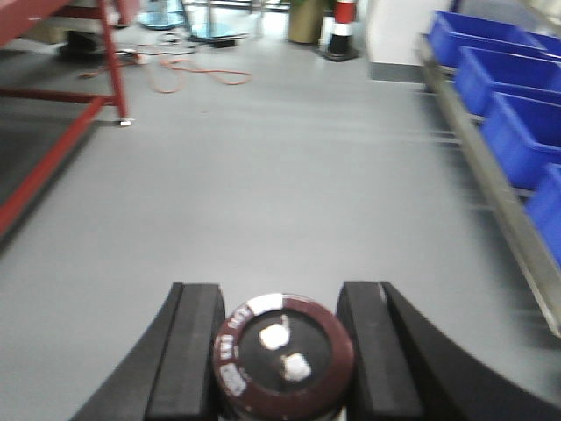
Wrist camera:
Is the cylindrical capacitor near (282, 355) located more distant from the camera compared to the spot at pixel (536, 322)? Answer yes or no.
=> no
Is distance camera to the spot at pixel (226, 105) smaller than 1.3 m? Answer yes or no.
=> no
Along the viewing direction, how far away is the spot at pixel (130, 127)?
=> The z-distance from the camera to the spot at pixel (130, 127) is 2.24 m.
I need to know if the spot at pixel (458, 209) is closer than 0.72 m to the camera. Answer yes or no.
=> no
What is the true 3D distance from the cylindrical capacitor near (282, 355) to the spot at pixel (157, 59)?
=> As the crow flies, the cylindrical capacitor near (282, 355) to the spot at pixel (157, 59) is 3.11 m.
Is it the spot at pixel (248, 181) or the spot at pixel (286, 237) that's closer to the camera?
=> Between the spot at pixel (248, 181) and the spot at pixel (286, 237), the lens is nearest to the spot at pixel (286, 237).
